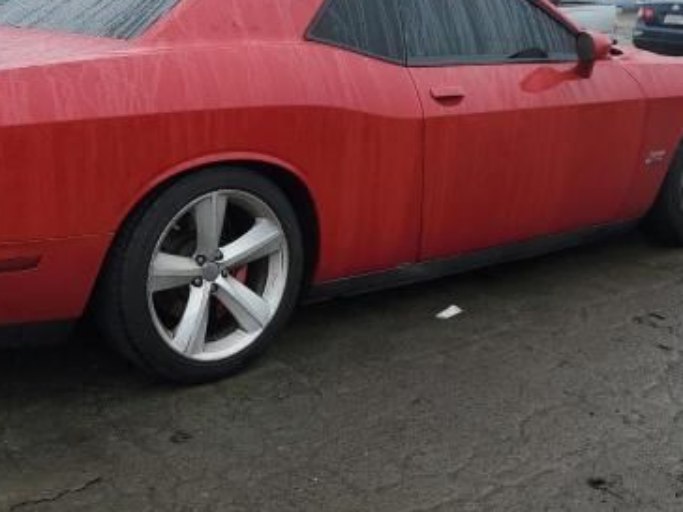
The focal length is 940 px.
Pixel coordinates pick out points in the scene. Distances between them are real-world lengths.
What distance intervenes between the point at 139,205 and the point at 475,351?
141 centimetres

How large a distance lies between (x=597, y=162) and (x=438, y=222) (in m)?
0.99

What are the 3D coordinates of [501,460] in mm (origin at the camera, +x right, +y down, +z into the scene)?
(450, 577, 2774)

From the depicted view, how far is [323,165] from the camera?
316cm

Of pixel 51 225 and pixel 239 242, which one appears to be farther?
pixel 239 242

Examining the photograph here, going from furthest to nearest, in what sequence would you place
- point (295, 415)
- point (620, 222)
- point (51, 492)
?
point (620, 222) → point (295, 415) → point (51, 492)

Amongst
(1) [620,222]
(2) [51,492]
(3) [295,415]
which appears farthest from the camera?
(1) [620,222]

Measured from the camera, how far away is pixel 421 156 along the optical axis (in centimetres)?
343

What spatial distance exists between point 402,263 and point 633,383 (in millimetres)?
888

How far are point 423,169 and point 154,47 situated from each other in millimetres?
1111

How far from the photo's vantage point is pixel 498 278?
436 cm

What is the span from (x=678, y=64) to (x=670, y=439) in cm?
237

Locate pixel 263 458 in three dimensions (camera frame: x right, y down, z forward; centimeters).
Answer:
(-22, 57, 268)

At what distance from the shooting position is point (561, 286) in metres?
4.32

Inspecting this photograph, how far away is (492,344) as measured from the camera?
360cm

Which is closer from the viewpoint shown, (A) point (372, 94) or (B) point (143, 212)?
(B) point (143, 212)

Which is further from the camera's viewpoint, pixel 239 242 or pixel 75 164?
pixel 239 242

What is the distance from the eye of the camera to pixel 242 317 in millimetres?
3131

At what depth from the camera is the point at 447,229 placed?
3650mm

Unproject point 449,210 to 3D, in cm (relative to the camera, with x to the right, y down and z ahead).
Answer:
(41, -17, 362)

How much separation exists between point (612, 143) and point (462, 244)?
96 cm

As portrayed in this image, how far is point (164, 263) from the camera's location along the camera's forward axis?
9.40 ft

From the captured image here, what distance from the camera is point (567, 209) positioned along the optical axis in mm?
4152
